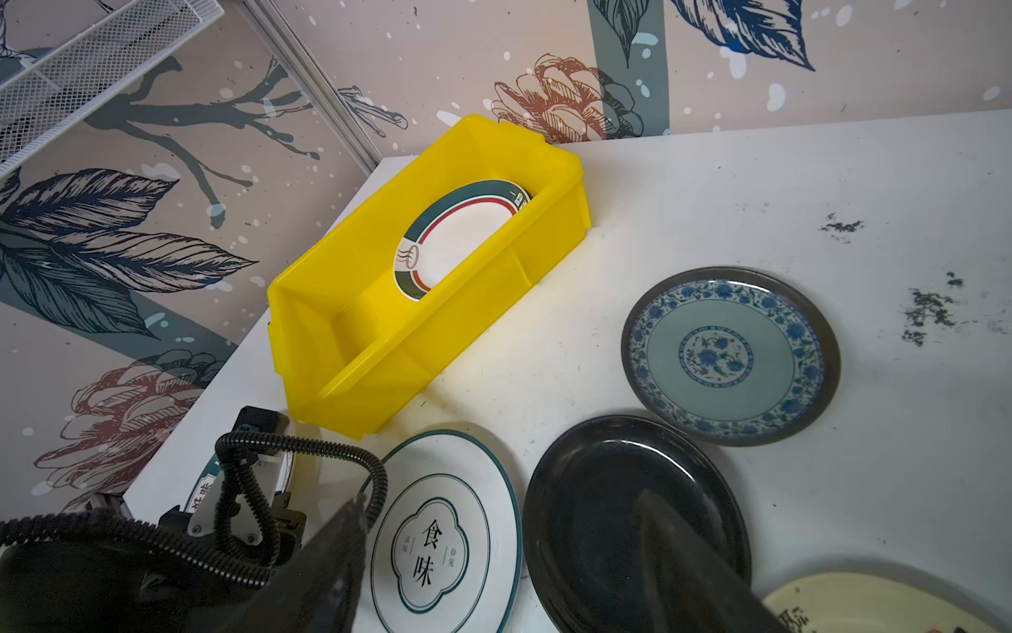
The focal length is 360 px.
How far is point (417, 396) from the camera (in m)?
0.407
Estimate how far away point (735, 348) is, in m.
0.297
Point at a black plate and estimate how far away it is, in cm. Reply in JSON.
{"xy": [616, 456], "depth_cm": 28.5}
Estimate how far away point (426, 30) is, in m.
0.533
